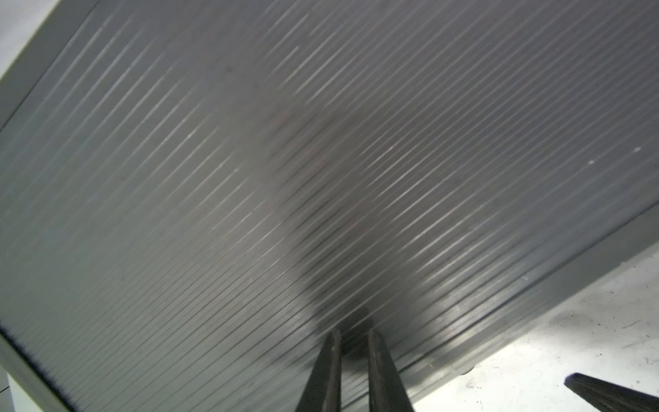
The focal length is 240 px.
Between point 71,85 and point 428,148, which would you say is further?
point 71,85

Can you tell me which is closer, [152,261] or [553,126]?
[553,126]

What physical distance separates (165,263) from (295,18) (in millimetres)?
104

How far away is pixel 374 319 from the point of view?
3.74 inches

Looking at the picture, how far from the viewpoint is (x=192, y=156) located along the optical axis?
95 millimetres

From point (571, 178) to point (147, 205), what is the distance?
15.9cm

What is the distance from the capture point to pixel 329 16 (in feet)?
0.275

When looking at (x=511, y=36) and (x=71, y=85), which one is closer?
(x=511, y=36)

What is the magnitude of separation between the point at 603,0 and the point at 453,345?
122 mm

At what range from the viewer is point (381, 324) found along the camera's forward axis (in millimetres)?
94

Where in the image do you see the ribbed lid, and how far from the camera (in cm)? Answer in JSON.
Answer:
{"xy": [326, 154], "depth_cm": 9.0}

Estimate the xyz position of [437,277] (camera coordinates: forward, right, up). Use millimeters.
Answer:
(91, 41, -25)

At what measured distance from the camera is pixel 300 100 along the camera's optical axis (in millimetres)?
88

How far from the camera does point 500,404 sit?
13.2cm

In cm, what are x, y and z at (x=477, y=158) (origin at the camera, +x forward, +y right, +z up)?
(8.4, 5.3, 1.6)

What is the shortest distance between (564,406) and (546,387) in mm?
14

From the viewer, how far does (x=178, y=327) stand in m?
0.112

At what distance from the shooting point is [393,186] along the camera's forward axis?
0.089m
